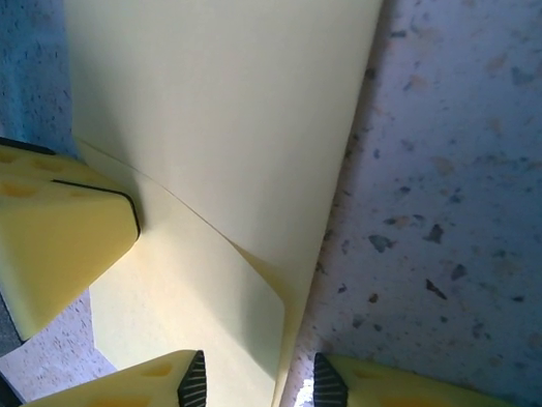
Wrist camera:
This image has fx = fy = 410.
Distance between point (474, 300) and point (322, 200) please
[metres] Roughly is fine. Number only.

0.03

Point (153, 246): more than 0.06 m from the lens or not? Reply YES or NO.

YES.

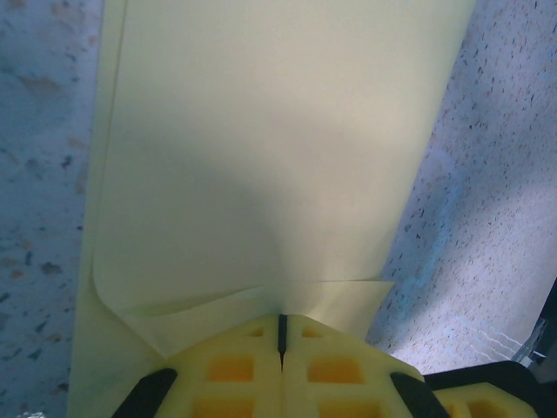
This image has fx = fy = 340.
Distance between point (533, 212) and point (172, 95) please
[metres] Roughly is fine. Number only.

0.29

Point (307, 347): more than 0.04 m from the lens or not? Reply YES or NO.

YES.

